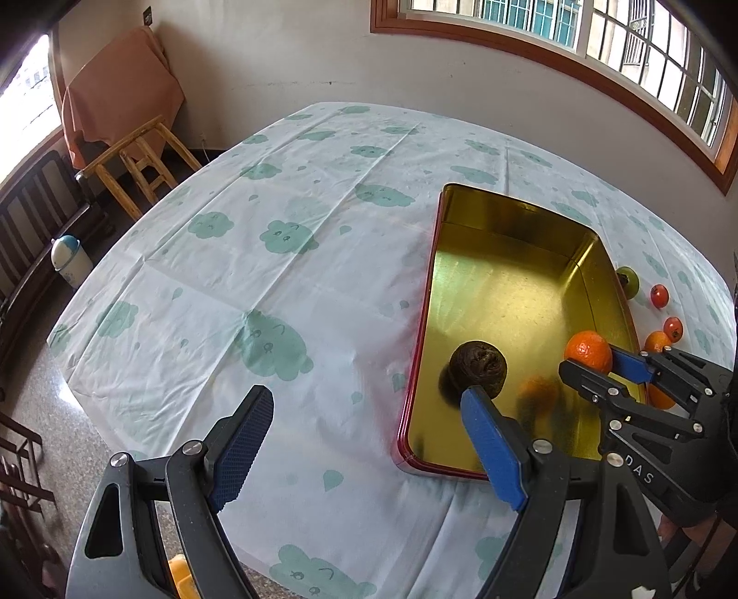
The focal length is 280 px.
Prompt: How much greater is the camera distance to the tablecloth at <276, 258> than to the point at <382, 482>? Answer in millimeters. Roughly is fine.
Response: The tablecloth at <276, 258> sits 99 mm further back.

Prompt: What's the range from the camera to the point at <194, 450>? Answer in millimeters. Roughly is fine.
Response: Close to 66 mm.

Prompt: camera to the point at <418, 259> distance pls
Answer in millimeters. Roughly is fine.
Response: I'd estimate 246 mm.

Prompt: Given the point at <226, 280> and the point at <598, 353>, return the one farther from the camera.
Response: Probably the point at <226, 280>.

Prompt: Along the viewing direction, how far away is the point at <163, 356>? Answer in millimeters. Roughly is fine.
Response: That's 186 mm.

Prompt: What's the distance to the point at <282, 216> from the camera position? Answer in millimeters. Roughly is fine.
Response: 279 mm, roughly.

